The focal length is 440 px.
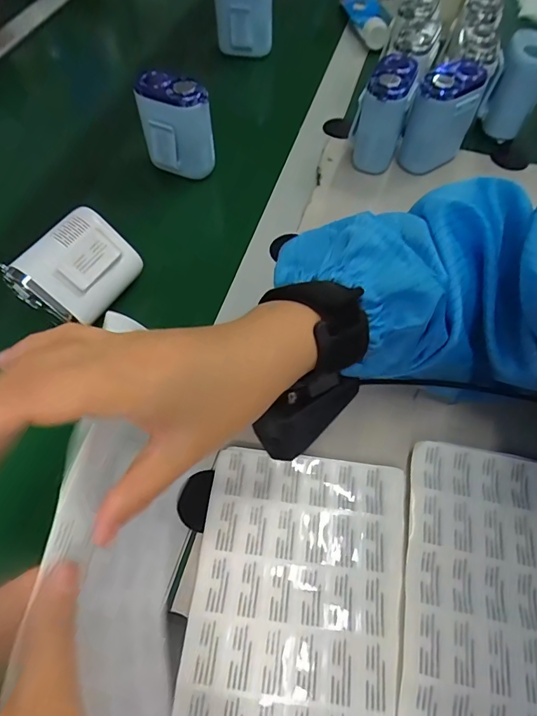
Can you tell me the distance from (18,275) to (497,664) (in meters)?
0.378

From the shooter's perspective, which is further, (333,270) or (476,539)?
(476,539)

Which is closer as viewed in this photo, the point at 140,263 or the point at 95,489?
the point at 95,489

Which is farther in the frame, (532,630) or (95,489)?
(532,630)

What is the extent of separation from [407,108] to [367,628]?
42.4 centimetres

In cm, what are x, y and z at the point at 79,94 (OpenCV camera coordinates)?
(-41.8, -58.1, 97.7)

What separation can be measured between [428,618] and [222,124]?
1.092 meters

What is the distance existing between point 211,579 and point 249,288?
340 millimetres

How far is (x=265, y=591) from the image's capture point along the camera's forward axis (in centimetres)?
25.5

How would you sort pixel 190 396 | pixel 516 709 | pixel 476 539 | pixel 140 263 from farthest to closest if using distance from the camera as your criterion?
pixel 140 263
pixel 476 539
pixel 516 709
pixel 190 396

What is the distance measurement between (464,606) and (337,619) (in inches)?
2.81

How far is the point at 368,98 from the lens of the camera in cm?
39.4

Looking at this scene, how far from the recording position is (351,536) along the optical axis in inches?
10.58

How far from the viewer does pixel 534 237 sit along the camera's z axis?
24.7cm

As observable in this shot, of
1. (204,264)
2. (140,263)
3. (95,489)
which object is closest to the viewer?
(95,489)

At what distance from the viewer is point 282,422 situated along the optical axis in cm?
22.9

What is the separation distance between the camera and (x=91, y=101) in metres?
0.987

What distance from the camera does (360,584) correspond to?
0.256 metres

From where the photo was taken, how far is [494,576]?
0.832 ft

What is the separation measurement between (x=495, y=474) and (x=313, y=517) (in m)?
0.121

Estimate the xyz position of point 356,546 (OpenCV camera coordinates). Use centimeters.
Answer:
(5.3, 11.3, 26.6)

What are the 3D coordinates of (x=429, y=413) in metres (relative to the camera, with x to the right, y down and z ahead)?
(0.116, 0.040, 0.319)

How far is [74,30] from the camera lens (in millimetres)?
879
